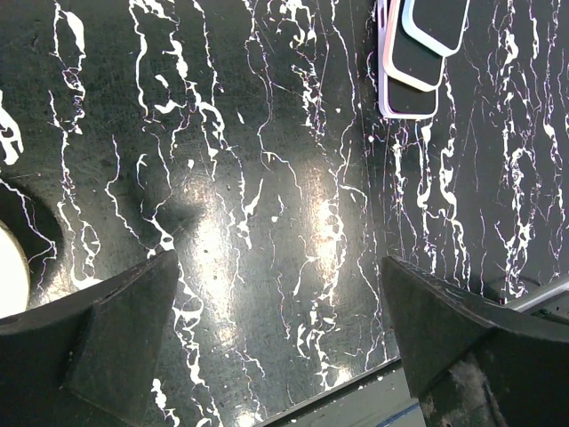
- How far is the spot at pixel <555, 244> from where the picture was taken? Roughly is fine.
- Close to 0.53 meters.
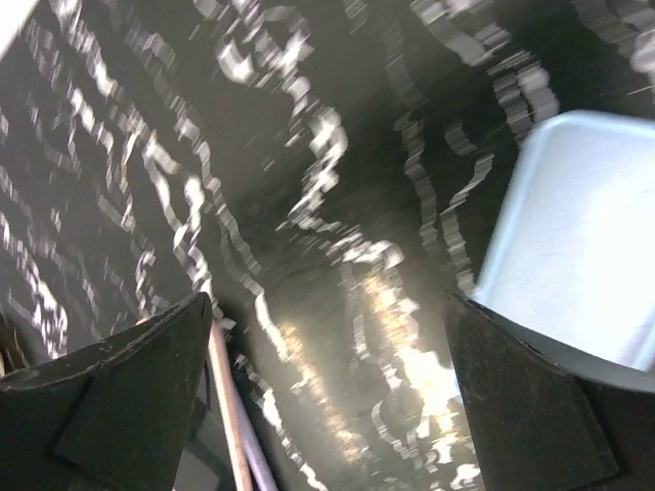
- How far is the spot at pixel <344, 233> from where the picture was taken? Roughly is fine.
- Close to 0.23 meters.
